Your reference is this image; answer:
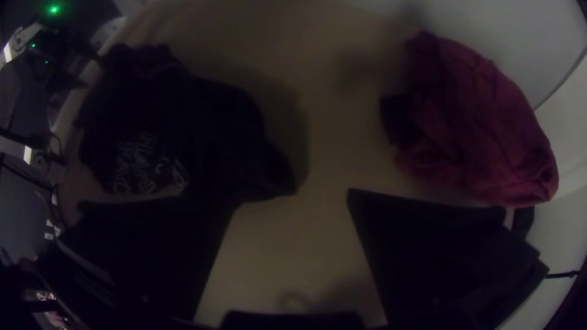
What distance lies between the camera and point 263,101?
30.1cm

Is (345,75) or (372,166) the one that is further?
(345,75)

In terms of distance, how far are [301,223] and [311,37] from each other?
1.007 ft

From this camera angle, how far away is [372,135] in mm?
266

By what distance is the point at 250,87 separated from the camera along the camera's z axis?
31.4 centimetres

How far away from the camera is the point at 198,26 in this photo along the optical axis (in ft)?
1.333

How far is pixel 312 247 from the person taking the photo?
0.219 m

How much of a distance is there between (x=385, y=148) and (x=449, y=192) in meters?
0.117

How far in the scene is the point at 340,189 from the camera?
244 millimetres

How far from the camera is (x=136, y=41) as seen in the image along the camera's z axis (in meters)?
0.434

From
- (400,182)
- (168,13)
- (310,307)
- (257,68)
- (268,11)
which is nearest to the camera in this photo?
(310,307)

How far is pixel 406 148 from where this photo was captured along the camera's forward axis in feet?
0.752

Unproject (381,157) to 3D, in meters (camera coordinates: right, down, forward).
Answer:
(0.112, 0.023, 0.253)

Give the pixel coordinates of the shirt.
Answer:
[202,129]

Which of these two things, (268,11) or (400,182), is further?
(268,11)

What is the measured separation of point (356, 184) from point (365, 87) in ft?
0.485

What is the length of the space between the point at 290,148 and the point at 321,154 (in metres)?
0.040

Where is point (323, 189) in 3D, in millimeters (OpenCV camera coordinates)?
(35, 59, 245)
